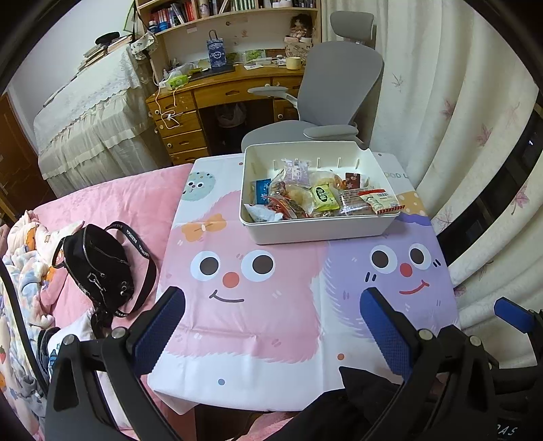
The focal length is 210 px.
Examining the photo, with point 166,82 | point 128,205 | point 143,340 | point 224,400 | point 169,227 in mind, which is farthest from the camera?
point 166,82

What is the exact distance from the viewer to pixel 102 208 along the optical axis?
29.18 inches

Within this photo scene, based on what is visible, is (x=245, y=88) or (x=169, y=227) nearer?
(x=169, y=227)

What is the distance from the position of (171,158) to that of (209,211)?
126.4 cm

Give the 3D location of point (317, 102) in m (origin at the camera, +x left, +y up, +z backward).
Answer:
(-0.233, 0.628, -0.877)

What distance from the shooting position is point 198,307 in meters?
0.374

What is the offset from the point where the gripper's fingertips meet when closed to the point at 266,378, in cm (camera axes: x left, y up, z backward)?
(0.7, -22.1, -16.4)

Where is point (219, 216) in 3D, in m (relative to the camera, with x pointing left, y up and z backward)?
(0.123, 0.033, -0.494)

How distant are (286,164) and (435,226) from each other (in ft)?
1.411

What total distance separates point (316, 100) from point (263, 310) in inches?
38.30

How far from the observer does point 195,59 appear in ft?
3.970

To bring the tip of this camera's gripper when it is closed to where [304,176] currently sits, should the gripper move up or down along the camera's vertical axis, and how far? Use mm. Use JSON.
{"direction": "up", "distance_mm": 165}

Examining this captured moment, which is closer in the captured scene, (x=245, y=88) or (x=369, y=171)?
(x=369, y=171)

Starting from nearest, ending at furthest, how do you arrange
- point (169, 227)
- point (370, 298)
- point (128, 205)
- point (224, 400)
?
point (370, 298) < point (224, 400) < point (169, 227) < point (128, 205)

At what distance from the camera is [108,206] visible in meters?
0.739

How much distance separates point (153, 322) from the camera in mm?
76

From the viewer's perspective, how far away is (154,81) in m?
1.104

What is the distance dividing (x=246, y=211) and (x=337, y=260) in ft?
0.679

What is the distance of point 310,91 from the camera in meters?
0.893

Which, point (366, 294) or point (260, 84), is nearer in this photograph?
point (366, 294)

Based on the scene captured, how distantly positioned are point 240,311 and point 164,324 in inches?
11.87

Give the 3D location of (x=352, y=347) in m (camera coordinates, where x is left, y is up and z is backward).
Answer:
(-0.145, -0.210, -0.310)

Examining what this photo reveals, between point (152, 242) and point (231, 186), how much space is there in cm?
34.4

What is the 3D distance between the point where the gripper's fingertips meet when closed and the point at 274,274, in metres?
0.278

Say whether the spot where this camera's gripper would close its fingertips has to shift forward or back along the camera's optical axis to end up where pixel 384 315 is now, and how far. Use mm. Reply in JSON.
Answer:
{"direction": "back", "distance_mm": 48}

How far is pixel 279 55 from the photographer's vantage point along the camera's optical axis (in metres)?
1.225

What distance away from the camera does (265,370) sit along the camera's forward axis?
30.3 centimetres
